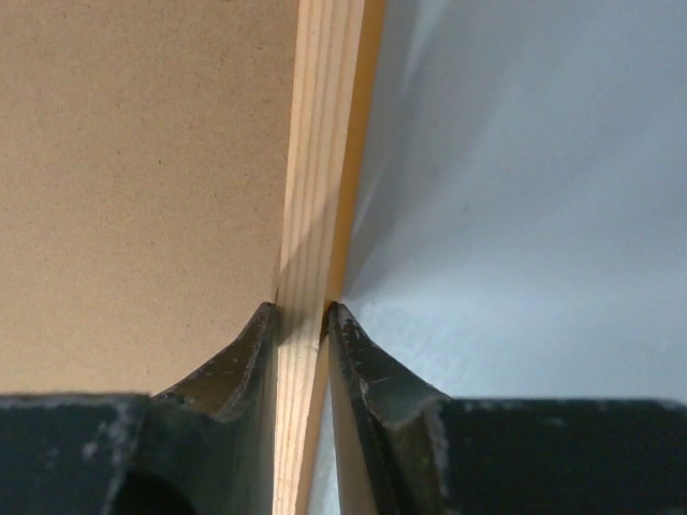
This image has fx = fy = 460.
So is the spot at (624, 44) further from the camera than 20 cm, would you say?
no
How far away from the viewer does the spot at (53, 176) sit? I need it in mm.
167 mm
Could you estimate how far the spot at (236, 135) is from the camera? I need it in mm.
136 mm
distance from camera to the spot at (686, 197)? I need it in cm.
11.0 cm
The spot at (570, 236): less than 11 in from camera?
yes
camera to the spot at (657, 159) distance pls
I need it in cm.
10.8 cm
